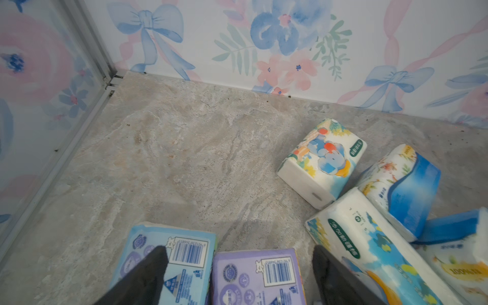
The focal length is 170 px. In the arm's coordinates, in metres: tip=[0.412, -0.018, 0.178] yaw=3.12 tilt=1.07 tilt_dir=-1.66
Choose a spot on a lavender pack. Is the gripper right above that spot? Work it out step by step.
Lavender pack: at (256, 277)
Spot straight below the gripper: (229, 264)
Gap right in the image ≈ 0.029 m
Gap up in the image ≈ -0.010 m
Image right, in the arm's axes = (cos(yaw), sin(yaw)) = (cos(3.12), sin(3.12)) = (-1.000, 0.022)
Image up, in the arm's axes = (-sin(yaw), cos(yaw)) = (-0.022, -1.000)
Move = gap right × image right + gap up × image up = 0.029 × (-1.000, 0.022) + (-0.010) × (-0.022, -1.000) = (-0.029, 0.011) m
Target = tip + move = (0.412, -0.018) + (-0.029, 0.011) = (0.383, -0.007) m
Distance to move = √((-0.029)² + 0.011²) = 0.031 m
Lined up (within 0.02 m)? 0.031 ≥ 0.02, so no
